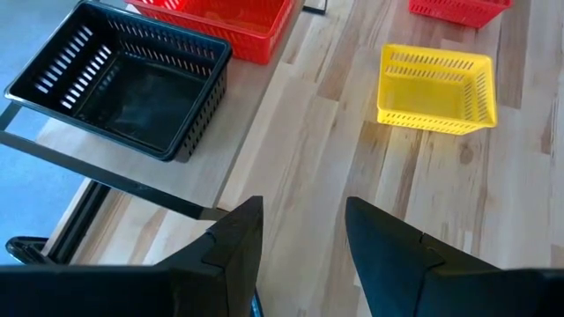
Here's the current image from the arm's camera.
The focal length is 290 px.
wrist image vertical delta from the gripper axis to the black basket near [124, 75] - 3.9 centimeters up.
the black basket L/R of the gripper - Left.
forward distance from the gripper tips along the gripper's axis to the black basket - 21.2 centimeters.
